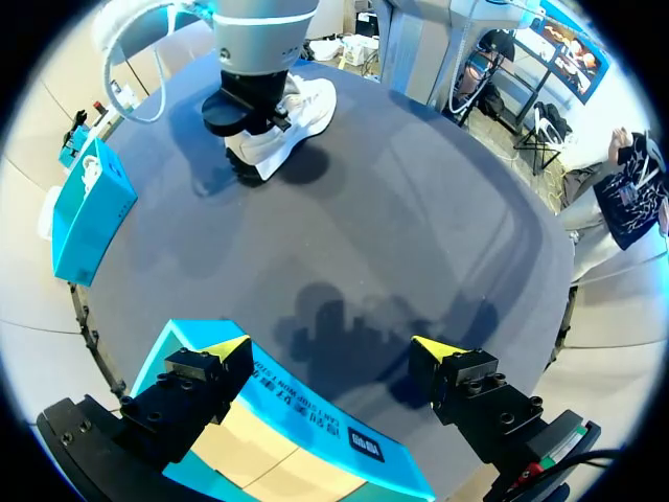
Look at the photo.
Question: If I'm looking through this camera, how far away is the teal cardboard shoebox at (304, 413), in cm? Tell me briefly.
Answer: Estimated at 20.1 centimeters.

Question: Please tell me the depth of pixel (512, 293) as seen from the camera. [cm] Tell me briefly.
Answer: Depth: 31.5 centimeters.

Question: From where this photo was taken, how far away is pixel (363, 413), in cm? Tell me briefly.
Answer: Maybe 27.2 centimeters.

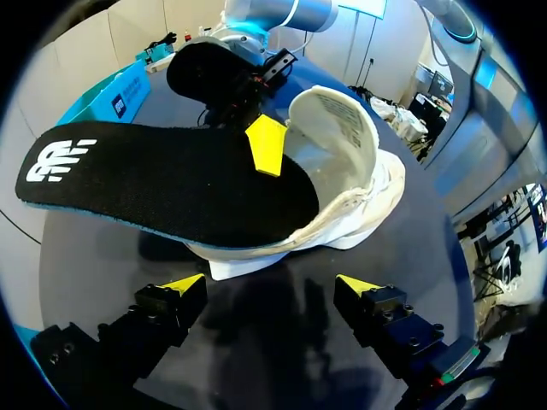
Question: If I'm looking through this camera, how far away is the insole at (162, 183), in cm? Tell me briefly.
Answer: Estimated at 7.2 centimeters.

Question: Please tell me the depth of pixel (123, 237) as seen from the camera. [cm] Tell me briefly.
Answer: Depth: 19.4 centimeters.

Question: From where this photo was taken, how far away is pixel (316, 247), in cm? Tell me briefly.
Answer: Maybe 20.4 centimeters.

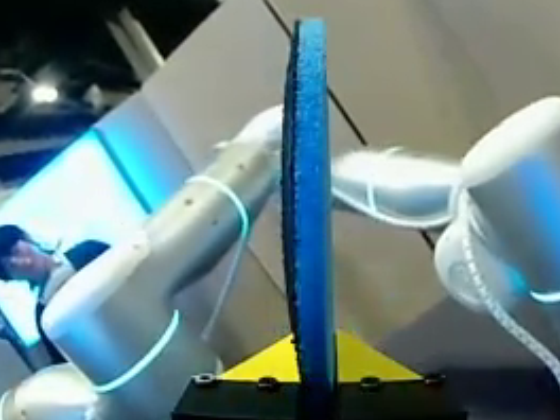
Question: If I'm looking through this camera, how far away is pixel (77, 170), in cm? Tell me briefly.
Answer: Estimated at 194.8 centimeters.

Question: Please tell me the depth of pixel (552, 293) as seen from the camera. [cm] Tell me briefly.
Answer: Depth: 25.5 centimeters.

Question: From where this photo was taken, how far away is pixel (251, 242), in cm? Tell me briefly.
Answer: Maybe 215.2 centimeters.

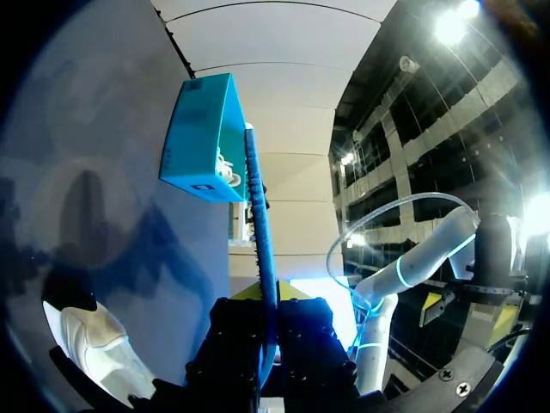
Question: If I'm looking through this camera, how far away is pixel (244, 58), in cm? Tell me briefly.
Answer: Estimated at 132.5 centimeters.

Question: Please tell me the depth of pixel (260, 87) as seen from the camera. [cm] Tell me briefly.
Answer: Depth: 177.1 centimeters.

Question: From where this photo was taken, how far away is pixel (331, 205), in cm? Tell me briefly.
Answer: Maybe 253.0 centimeters.

